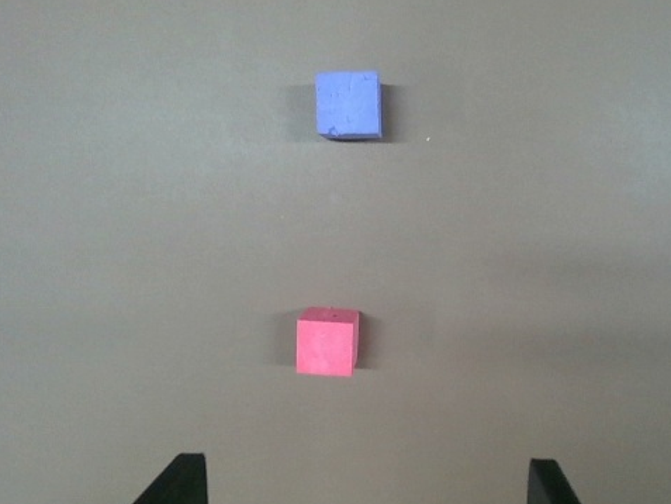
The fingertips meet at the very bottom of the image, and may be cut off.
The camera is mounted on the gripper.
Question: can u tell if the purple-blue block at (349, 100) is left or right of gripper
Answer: left

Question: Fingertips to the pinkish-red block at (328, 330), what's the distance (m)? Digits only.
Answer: 0.413

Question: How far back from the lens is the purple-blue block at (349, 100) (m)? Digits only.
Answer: 0.531

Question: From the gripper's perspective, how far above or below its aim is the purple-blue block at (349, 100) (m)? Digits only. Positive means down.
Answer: -0.207

